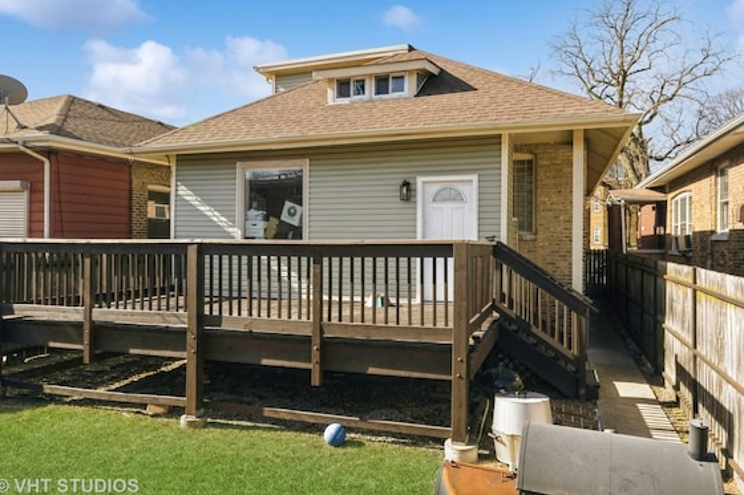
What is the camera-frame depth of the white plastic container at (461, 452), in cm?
463.7
